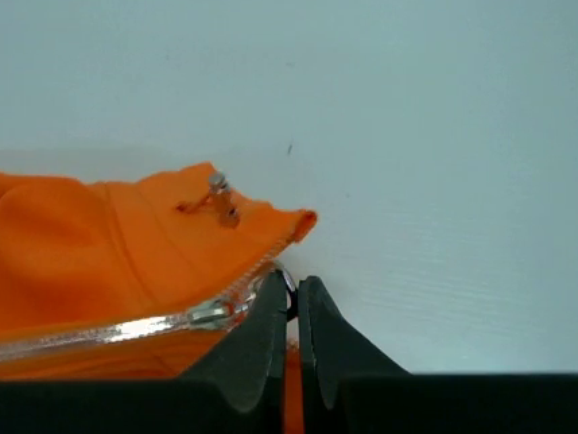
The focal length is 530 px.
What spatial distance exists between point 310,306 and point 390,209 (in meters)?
0.258

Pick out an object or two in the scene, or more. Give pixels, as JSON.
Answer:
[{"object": "small snap", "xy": [218, 189]}, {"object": "metal slider", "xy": [212, 313]}]

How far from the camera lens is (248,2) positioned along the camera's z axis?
445mm

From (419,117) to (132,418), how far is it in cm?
38.0

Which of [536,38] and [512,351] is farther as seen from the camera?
[536,38]

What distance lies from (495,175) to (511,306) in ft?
0.301

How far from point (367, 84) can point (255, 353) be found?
344 mm

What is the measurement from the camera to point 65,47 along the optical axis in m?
0.451

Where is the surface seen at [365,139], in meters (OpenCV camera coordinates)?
(0.056, -0.057, 0.387)

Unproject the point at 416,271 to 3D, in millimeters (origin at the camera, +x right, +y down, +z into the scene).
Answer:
(84, 36, 347)

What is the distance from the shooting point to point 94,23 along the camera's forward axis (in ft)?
1.497

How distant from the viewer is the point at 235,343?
3.75 inches

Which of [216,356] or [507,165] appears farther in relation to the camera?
[507,165]

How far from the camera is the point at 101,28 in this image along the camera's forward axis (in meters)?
0.454

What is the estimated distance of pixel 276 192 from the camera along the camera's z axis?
1.248ft

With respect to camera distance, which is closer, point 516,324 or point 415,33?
point 516,324

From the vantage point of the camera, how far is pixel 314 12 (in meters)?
0.433

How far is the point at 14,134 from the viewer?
0.425m
